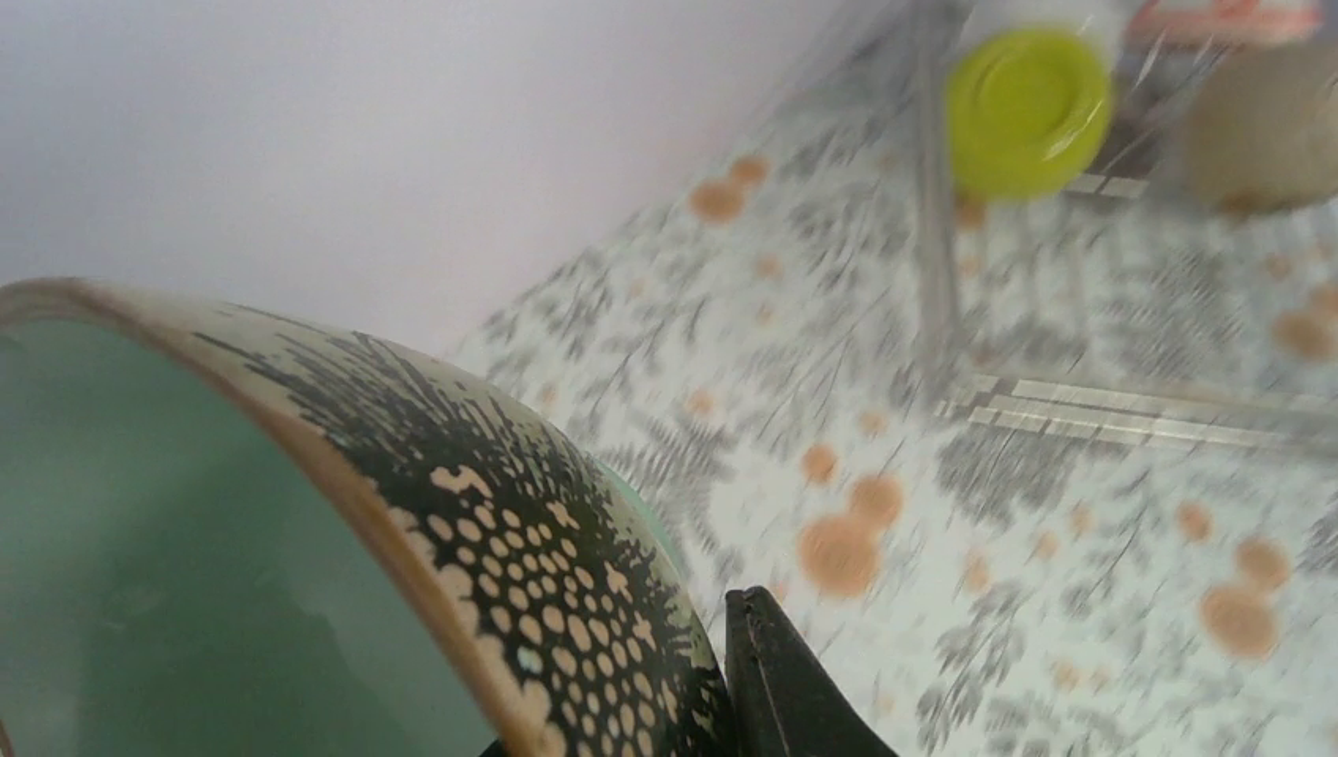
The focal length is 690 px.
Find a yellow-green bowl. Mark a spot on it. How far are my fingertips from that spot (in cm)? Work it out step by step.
Where the fingertips would meet: at (684, 623), depth: about 9.5 cm
Yellow-green bowl: at (1029, 85), depth: about 41.2 cm
Forward = object depth - fingertip depth = 41.2 - 9.5 = 31.7 cm
Right of the fingertips: about 21.6 cm
Down from the fingertips: about -21.2 cm
Total distance = sqrt(forward^2 + right^2 + down^2) = sqrt(31.7^2 + 21.6^2 + (-21.2)^2) = 43.8 cm
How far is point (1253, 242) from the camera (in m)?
0.492
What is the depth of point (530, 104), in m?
0.355
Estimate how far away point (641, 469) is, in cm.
41.0
